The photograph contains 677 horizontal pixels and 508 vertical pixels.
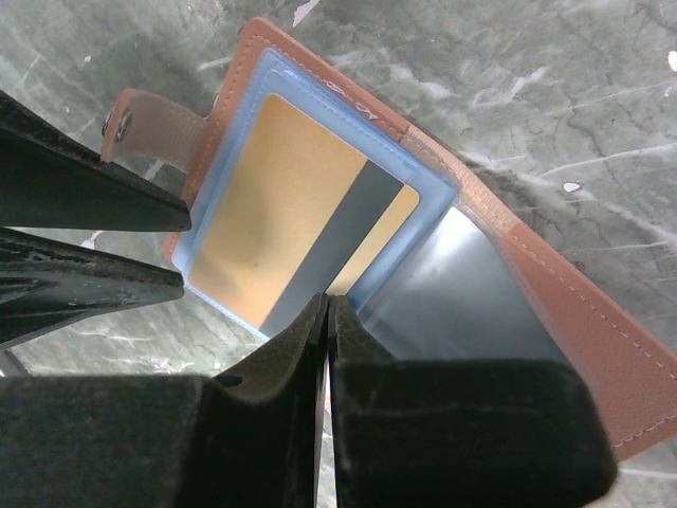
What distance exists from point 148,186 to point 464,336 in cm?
11.1

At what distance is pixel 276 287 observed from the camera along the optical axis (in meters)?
0.15

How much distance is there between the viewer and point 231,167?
137 mm

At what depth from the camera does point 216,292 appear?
163 millimetres

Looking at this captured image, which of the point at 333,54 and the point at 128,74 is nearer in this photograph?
the point at 333,54

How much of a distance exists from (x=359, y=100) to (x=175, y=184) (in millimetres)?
86

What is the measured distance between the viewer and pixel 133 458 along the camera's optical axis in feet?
0.10

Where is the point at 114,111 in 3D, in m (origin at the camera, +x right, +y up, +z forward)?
(-0.067, 0.040, 0.119)

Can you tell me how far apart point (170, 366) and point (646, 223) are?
0.687ft

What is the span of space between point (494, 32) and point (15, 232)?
0.423 feet

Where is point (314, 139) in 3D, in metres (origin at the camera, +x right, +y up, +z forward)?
(-0.009, 0.033, 0.124)

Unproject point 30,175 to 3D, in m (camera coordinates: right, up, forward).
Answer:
(-0.088, 0.021, 0.114)

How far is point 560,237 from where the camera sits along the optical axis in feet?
0.39

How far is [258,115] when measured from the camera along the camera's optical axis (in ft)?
0.42

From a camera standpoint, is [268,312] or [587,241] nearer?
[587,241]

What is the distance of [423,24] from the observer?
11.2 cm

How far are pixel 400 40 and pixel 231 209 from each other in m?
0.08

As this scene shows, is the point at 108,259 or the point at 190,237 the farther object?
the point at 190,237

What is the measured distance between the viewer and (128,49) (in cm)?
15.1

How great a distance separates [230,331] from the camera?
0.609ft

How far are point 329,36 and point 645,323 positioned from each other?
12.4 centimetres
